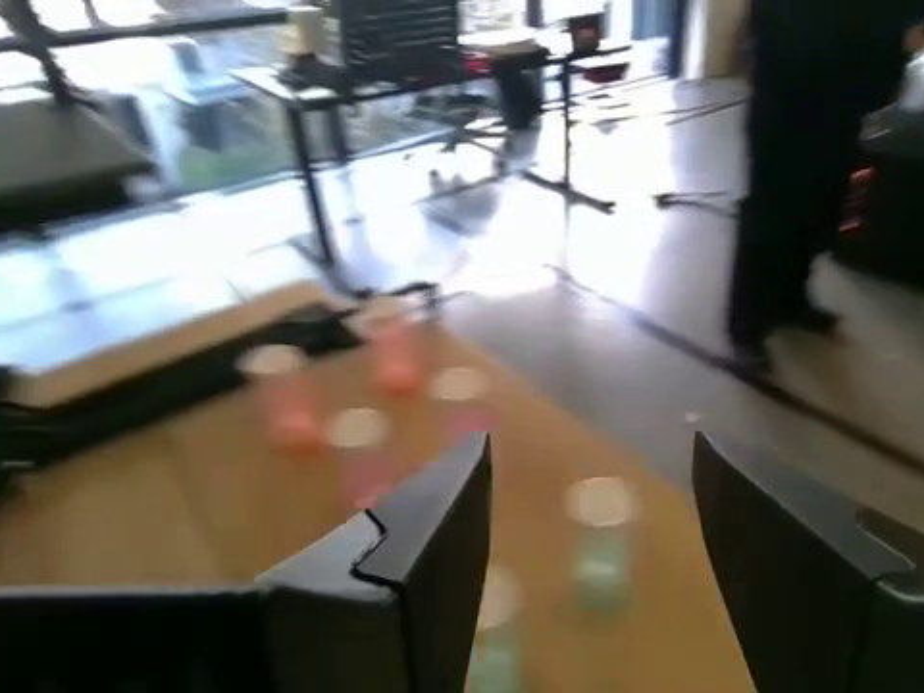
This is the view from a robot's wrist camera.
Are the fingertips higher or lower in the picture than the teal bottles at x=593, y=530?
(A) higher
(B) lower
A
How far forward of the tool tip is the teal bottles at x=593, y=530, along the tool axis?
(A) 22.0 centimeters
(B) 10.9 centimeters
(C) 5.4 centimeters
B
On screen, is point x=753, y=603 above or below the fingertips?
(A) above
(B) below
B
